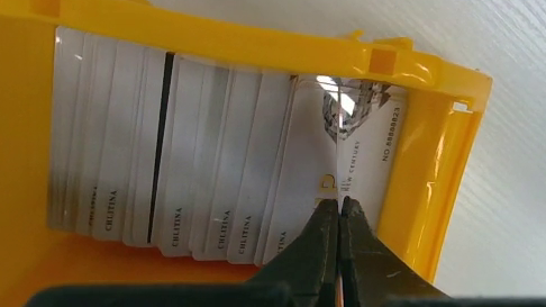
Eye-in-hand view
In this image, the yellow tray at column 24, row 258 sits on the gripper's left.
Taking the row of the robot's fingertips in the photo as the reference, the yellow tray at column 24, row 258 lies below it.
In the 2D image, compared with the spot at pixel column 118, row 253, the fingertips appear higher.
